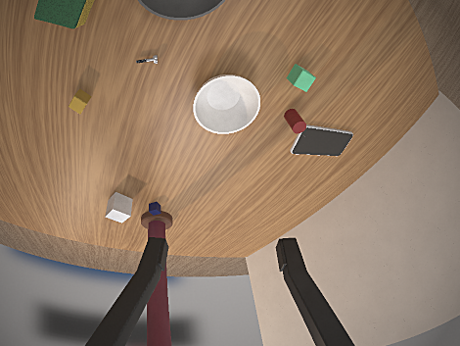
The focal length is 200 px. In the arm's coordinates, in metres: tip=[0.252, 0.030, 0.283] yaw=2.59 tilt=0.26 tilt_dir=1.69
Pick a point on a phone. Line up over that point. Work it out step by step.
Phone: pixel (321, 141)
Going straight down, the gripper lands at: (194, 72)
Gap right in the image ≈ 0.252 m
Gap up in the image ≈ -0.155 m
Image right, in the arm's axes = (cos(yaw), sin(yaw)) = (cos(2.59), sin(2.59)) = (-0.852, 0.524)
Image up, in the arm's axes = (-sin(yaw), cos(yaw)) = (-0.524, -0.852)
Move = gap right × image right + gap up × image up = 0.252 × (-0.852, 0.524) + (-0.155) × (-0.524, -0.852) = (-0.133, 0.264) m
Goal = tip + move = (0.252, 0.030) + (-0.133, 0.264) = (0.119, 0.294) m
Length of the move = √((-0.133)² + 0.264²) = 0.296 m
Lined up already (within 0.02 m)? 0.296 ≥ 0.02, so no
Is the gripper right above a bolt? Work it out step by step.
Bolt: pixel (149, 60)
Going straight down, the gripper lands at: (194, 72)
Gap right in the image ≈ -0.059 m
Gap up in the image ≈ 0.031 m
Image right, in the arm's axes = (cos(yaw), sin(yaw)) = (cos(2.59), sin(2.59)) = (-0.852, 0.524)
Image up, in the arm's axes = (-sin(yaw), cos(yaw)) = (-0.524, -0.852)
Move = gap right × image right + gap up × image up = -0.059 × (-0.852, 0.524) + 0.031 × (-0.524, -0.852) = (0.034, -0.057) m
Goal = tip + move = (0.252, 0.030) + (0.034, -0.057) = (0.286, -0.027) m
Length of the move = √(0.034² + (-0.057)²) = 0.066 m
Lined up (within 0.02 m)? 0.066 ≥ 0.02, so no
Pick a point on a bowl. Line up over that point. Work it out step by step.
Bowl: pixel (226, 104)
Going straight down, the gripper lands at: (194, 72)
Gap right in the image ≈ 0.045 m
Gap up in the image ≈ -0.057 m
Image right, in the arm's axes = (cos(yaw), sin(yaw)) = (cos(2.59), sin(2.59)) = (-0.852, 0.524)
Image up, in the arm's axes = (-sin(yaw), cos(yaw)) = (-0.524, -0.852)
Move = gap right × image right + gap up × image up = 0.045 × (-0.852, 0.524) + (-0.057) × (-0.524, -0.852) = (-0.008, 0.072) m
Goal = tip + move = (0.252, 0.030) + (-0.008, 0.072) = (0.244, 0.102) m
Length of the move = √((-0.008)² + 0.072²) = 0.072 m
Lined up already (within 0.02 m)? 0.072 ≥ 0.02, so no
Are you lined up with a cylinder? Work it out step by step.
Cylinder: pixel (295, 121)
Going straight down, the gripper lands at: (194, 72)
Gap right in the image ≈ 0.154 m
Gap up in the image ≈ -0.078 m
Image right, in the arm's axes = (cos(yaw), sin(yaw)) = (cos(2.59), sin(2.59)) = (-0.852, 0.524)
Image up, in the arm's axes = (-sin(yaw), cos(yaw)) = (-0.524, -0.852)
Move = gap right × image right + gap up × image up = 0.154 × (-0.852, 0.524) + (-0.078) × (-0.524, -0.852) = (-0.090, 0.147) m
Goal = tip + move = (0.252, 0.030) + (-0.090, 0.147) = (0.162, 0.177) m
Length of the move = √((-0.090)² + 0.147²) = 0.172 m
Lined up (within 0.02 m)? 0.172 ≥ 0.02, so no
